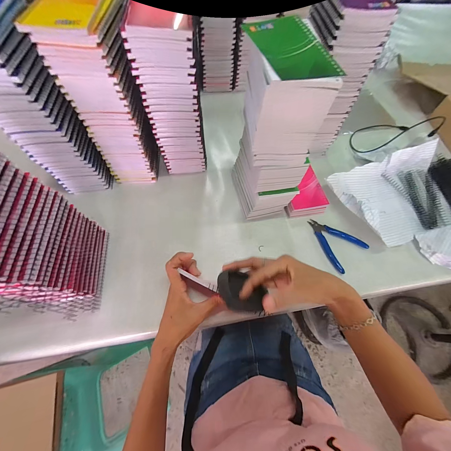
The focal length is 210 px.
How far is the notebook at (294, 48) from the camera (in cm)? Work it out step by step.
Edge pixels: (243, 25), (345, 74)
Real size: about 13.1 cm
Size in the image = sqrt((345 - 243)^2 + (74 - 25)^2) = 113 px
Depth = focal length * real size / size in the image = 210 * 13.1 / 113 = 24.3 cm
